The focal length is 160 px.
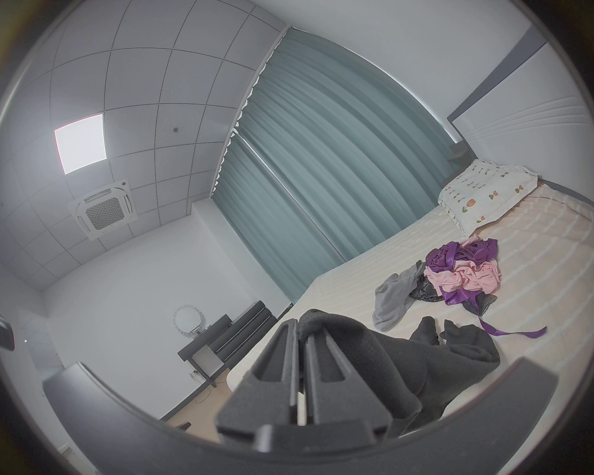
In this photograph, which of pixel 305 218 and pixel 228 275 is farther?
pixel 228 275

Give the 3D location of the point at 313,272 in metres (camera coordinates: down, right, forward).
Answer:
(0.527, 0.269, 2.425)

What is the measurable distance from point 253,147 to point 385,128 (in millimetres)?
1734

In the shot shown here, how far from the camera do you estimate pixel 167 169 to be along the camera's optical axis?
6.134 feet

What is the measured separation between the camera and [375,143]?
1.284 meters

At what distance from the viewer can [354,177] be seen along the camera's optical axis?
60.93 inches

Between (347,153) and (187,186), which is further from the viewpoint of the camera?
(187,186)

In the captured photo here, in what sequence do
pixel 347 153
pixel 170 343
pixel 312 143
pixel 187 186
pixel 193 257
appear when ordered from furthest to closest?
pixel 193 257 → pixel 187 186 → pixel 170 343 → pixel 312 143 → pixel 347 153

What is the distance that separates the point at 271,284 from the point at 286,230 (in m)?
1.311

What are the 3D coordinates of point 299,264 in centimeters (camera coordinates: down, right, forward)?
(42.6, 4.2, 254.7)

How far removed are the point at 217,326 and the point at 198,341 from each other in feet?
1.280

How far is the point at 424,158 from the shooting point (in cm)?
109.7

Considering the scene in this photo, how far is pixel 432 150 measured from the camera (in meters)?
1.027

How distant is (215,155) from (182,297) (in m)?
2.558

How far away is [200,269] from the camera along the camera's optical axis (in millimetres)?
2781

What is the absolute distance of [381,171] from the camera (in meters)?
1.369

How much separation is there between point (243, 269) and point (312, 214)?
177.8 centimetres

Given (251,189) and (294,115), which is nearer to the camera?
(294,115)

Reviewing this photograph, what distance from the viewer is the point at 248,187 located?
2.479m

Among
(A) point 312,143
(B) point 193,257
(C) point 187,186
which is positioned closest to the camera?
(A) point 312,143

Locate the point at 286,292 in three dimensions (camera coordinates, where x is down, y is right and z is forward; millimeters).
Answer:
(1093, -201, 3107)

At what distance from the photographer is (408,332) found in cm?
40.7

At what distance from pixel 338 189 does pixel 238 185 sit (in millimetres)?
1771
